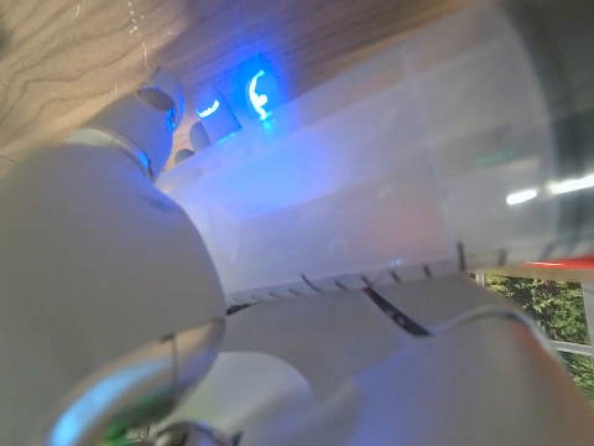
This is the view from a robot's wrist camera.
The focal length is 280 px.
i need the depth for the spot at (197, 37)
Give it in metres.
0.145 m
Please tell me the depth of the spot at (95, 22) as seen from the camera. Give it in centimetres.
14.3 cm
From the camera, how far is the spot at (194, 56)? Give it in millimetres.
158 mm
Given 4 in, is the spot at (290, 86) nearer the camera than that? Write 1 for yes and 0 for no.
0
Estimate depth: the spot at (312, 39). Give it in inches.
5.5 in
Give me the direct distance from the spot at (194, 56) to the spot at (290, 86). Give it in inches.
2.3 in
